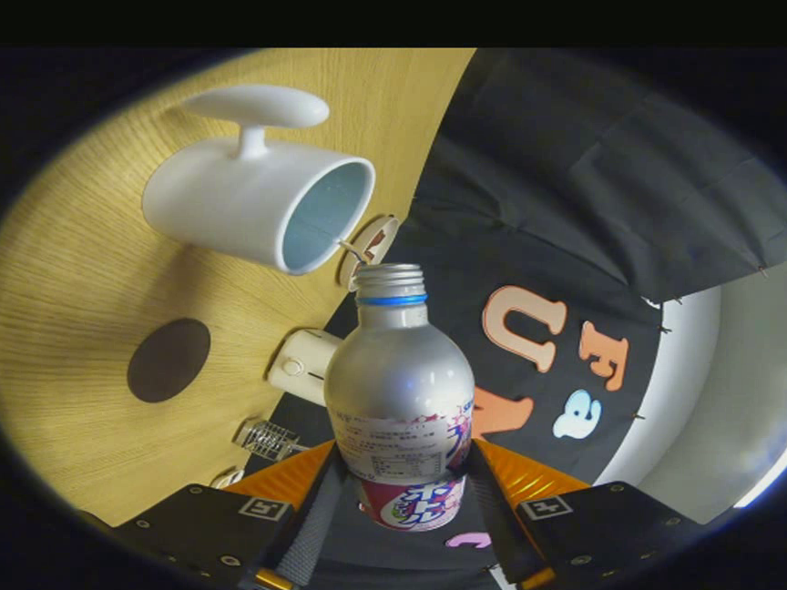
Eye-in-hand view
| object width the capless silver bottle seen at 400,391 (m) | 0.058 |
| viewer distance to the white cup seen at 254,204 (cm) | 8.6 |
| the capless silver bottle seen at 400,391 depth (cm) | 9.9 |
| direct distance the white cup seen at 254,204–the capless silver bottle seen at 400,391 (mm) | 92 |
